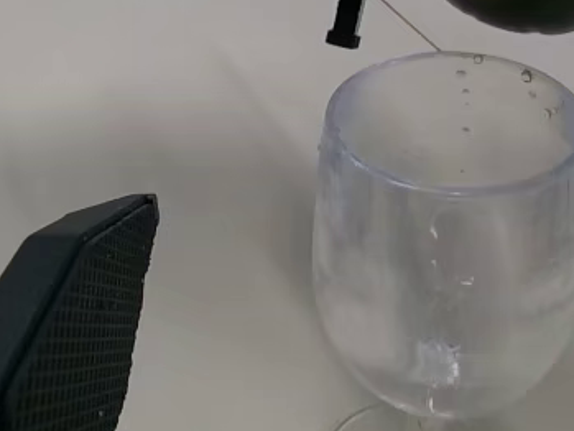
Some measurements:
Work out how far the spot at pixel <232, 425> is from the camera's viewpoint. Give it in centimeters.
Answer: 26.6 centimeters.
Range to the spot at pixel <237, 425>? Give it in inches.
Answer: 10.5 inches.
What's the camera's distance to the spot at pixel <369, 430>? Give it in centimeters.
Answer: 26.5 centimeters.
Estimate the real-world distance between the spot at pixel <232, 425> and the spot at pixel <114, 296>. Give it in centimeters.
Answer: 19.4 centimeters.
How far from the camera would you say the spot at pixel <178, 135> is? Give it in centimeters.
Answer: 38.8 centimeters.
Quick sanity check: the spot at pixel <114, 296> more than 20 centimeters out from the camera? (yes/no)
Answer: No.
